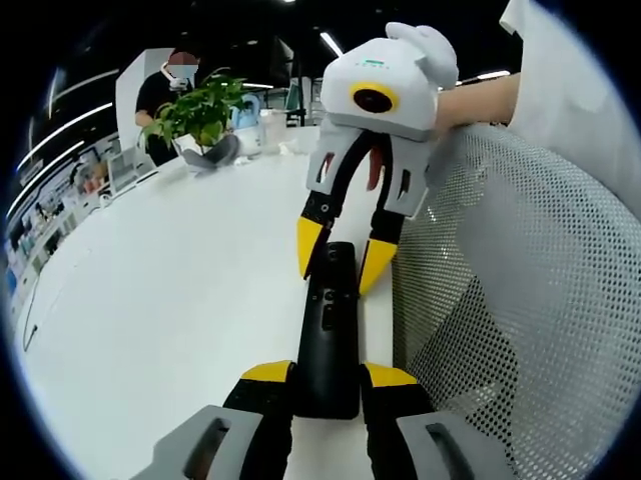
**Question:** Give me the difference in range between pixel (228, 97) and pixel (423, 176), the first being farther.
**Answer:** 298mm

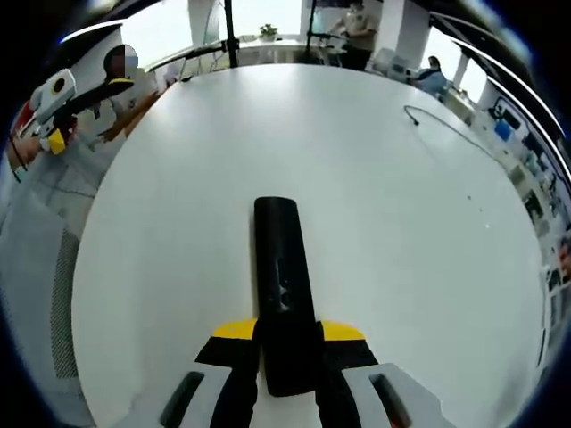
**Question:** Give me the difference in range between pixel (434, 202) and pixel (170, 301), the first being farther.
**Answer:** 57mm

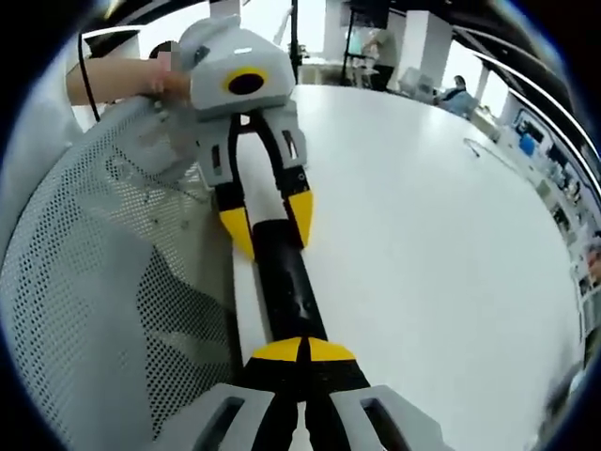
**Question:** Give me the difference in range between pixel (413, 114) and pixel (285, 113), the first being farther.
**Answer:** 326mm

